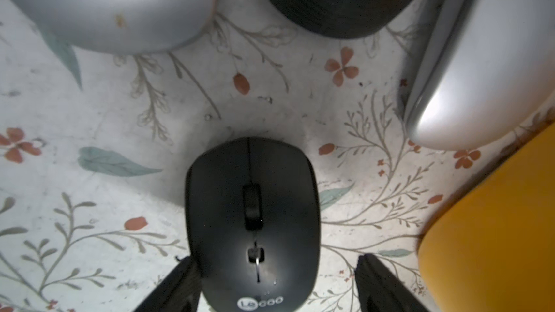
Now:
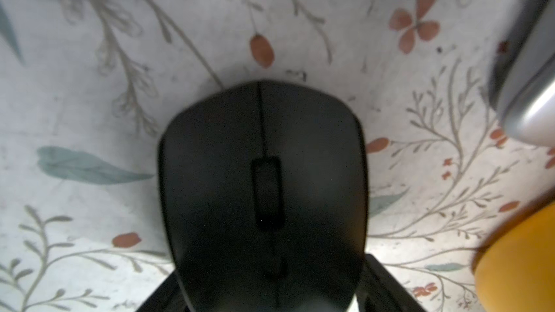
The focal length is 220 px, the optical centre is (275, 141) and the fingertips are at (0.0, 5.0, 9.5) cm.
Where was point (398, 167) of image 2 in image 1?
[344, 165]
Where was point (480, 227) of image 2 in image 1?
[417, 216]
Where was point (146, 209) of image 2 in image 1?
[154, 197]
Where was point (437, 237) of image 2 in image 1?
[384, 224]
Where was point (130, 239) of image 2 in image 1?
[138, 223]
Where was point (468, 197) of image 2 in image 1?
[402, 191]
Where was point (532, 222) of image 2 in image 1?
[450, 210]
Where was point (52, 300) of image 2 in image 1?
[67, 278]
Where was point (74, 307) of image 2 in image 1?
[84, 287]
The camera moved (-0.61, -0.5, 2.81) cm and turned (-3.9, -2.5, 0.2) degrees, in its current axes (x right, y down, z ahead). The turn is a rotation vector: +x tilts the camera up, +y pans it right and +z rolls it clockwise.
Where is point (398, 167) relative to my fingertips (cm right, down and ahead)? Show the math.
In image 1: (344, 165)
Lens distortion: small
With the camera's turn undone = (344, 165) rotated by (3.9, 2.5, -0.2) degrees = (354, 150)
Disparity in x = 354 − 398 = -44 px
Pixels from centre = 354 − 275 = 79 px
Depth = (focal length × move right − pixels from centre × move ahead) / disparity = (220 × (-0.61) − 79 × 2.81) / (-44) = (-134.2 − 221.99) / (-44) = -356.19 / (-44) = 8.1 cm
Right of the camera = (x − centre x) × depth / focal length = (398 − 275) × 8.1 / 220 = 4.5 cm
Down from the camera = (y − centre y) × depth / focal length = (167 − 141) × 8.1 / 220 = 1.0 cm
From the fingertips = (right, down, depth) − fingertips = (4.5, 1.0, 8.1) − (0.0, 5.0, 9.5) = (4.5, -4.0, -1.4) cm
Between the fingers? no
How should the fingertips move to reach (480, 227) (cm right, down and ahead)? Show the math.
In image 1: (417, 216)
Lens distortion: small
With the camera's turn undone = (417, 216) rotated by (3.9, 2.5, -0.2) degrees = (428, 201)
Disparity in x = 428 − 480 = -52 px
Pixels from centre = 428 − 275 = 153 px
Depth = (focal length × move right − pixels from centre × move ahead) / disparity = (220 × (-0.61) − 153 × 2.81) / (-52) = (-134.2 − 429.93) / (-52) = -564.13 / (-52) = 10.8 cm
Right of the camera ≈ 10.1 cm
Down from the camera ≈ 4.0 cm
From the fingertips = (right, down, depth) − fingertips = (10.1, 4.0, 10.8) − (0.0, 5.0, 9.5) = (10.1, -1.0, 1.3) cm
Between the fingers? no
